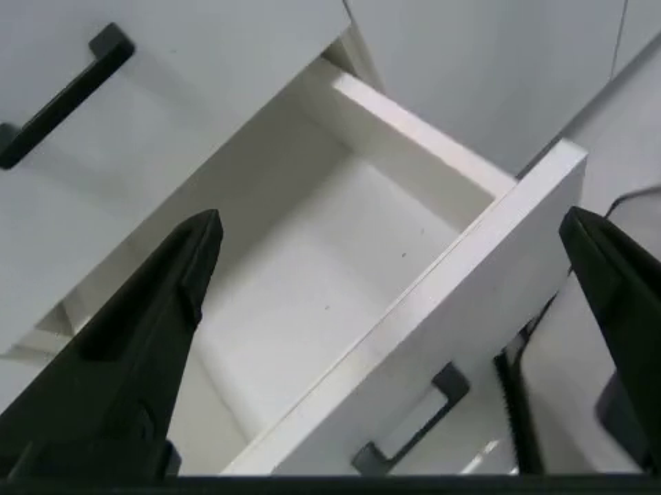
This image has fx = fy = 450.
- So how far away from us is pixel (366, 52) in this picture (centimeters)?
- About 37.7 cm.
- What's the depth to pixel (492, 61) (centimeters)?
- About 47.8 cm.
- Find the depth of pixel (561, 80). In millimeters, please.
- About 586 mm.
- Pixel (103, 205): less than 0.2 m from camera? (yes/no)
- No.
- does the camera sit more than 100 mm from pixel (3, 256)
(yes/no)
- Yes.
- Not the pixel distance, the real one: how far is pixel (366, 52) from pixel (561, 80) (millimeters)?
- About 353 mm.
